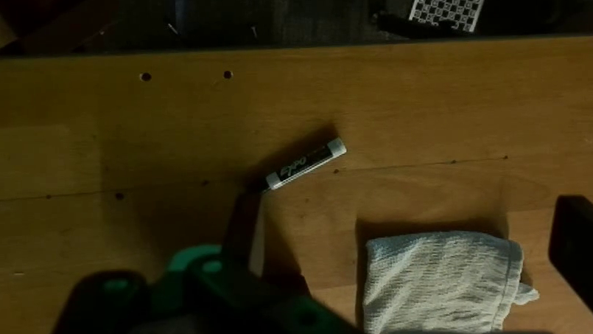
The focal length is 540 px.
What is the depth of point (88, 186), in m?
0.562
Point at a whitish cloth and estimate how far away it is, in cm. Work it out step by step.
Location: (443, 285)
Edge pixels: (365, 287), (519, 279)
Size in pixels = √((519 − 365)² + (287 − 279)²) = 154 px
Actual size ≈ 19.4 cm
Distance = focal length × actual size / size in pixels = 540 × 19.4 / 154 = 68.0 cm
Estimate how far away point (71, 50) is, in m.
1.107
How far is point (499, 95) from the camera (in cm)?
62.7
